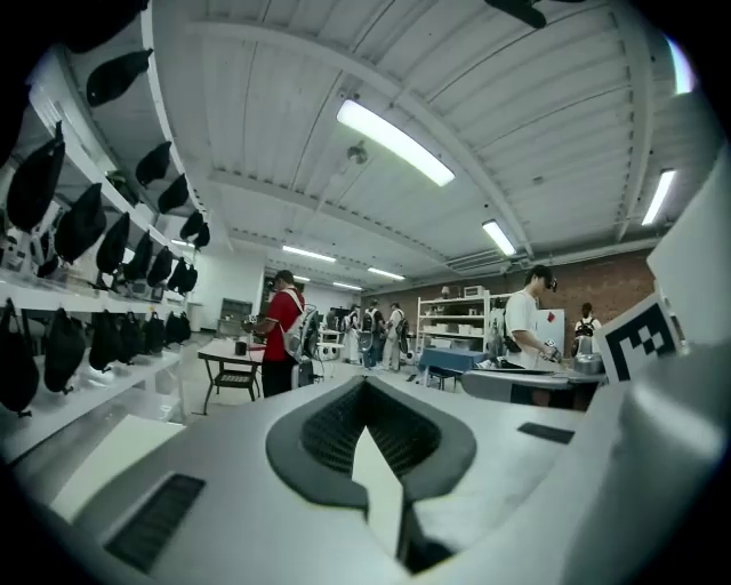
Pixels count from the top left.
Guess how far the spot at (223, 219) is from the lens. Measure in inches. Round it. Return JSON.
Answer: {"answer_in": 108}
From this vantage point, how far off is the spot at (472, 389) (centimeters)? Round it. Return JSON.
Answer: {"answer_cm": 14}
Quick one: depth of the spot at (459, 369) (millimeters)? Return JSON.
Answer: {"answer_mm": 2014}
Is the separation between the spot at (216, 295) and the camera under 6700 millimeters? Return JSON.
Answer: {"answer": true}
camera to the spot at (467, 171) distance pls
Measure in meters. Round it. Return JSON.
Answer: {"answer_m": 1.44}
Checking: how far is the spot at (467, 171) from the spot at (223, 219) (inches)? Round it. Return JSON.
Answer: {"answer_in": 162}
